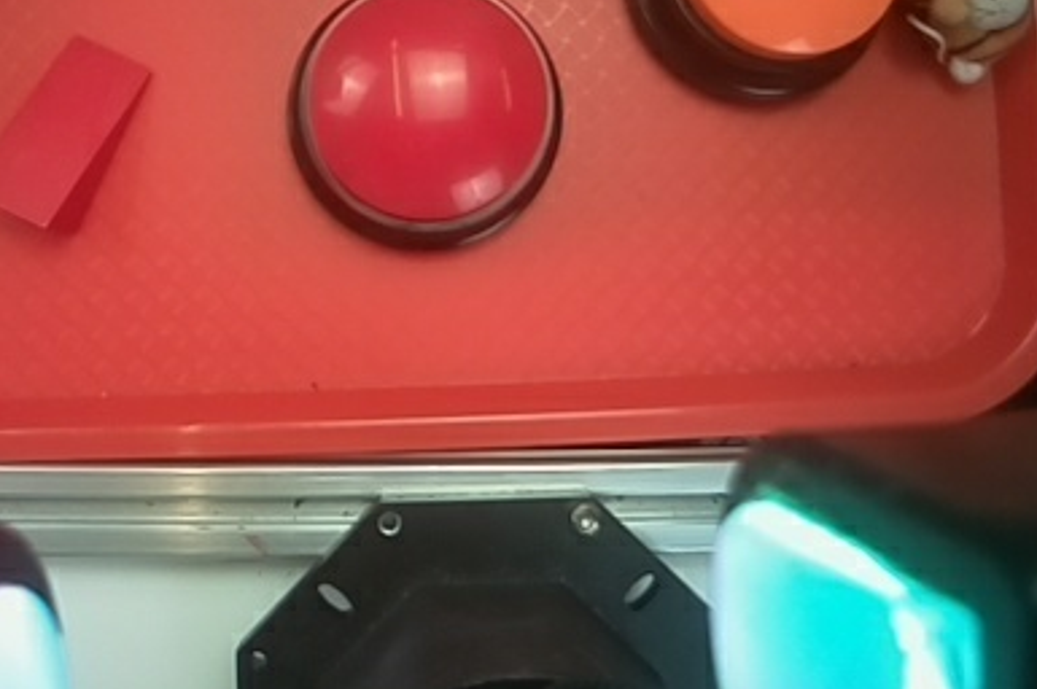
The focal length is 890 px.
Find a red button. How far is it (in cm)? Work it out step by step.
Pixel: (426, 100)
Opposite edges: (292, 111), (558, 111)
Size in the image = 558 - 292 = 266 px
Real size: about 8.4 cm
Distance from the camera = focal length * real size / size in the image = 890 * 8.4 / 266 = 28.1 cm
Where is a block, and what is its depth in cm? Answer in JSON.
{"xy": [65, 135], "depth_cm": 28.2}
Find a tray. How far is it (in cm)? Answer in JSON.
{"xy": [391, 364], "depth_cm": 29.4}
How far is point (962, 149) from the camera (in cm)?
29.8
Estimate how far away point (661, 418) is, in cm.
27.7
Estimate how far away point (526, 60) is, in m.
0.28
